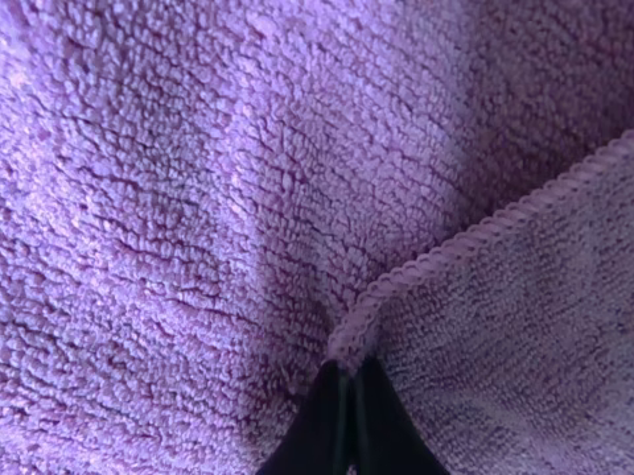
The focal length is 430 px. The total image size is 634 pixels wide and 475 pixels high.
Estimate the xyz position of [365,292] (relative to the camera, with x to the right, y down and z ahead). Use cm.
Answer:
(1.0, 1.1, 8.9)

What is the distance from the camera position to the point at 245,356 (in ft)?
0.302

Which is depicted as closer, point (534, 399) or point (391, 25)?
point (391, 25)

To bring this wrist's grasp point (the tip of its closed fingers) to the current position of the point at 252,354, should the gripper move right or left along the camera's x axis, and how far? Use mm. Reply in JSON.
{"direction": "left", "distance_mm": 20}

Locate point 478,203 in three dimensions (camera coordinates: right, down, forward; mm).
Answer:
(34, -7, 87)

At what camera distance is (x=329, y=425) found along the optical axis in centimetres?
6.5

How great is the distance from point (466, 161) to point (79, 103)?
7.3cm

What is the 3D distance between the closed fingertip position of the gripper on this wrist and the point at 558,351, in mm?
51

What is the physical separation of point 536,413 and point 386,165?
0.072m

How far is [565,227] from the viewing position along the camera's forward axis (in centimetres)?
8.9

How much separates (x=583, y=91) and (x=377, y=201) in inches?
1.90

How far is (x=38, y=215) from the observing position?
0.274 ft

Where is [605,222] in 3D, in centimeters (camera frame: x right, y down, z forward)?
(6.4, -0.3, 9.0)

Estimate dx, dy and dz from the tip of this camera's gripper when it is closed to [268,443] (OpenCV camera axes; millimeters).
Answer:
(-17, 13, 5)

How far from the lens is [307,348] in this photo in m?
0.092

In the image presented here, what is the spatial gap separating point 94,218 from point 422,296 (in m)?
0.067

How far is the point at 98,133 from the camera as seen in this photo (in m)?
0.080

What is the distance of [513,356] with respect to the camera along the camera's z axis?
96 millimetres

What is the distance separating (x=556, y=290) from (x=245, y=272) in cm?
6.9

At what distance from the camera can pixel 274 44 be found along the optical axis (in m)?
0.078

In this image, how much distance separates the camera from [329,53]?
0.078m

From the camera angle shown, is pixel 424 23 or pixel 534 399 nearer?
pixel 424 23
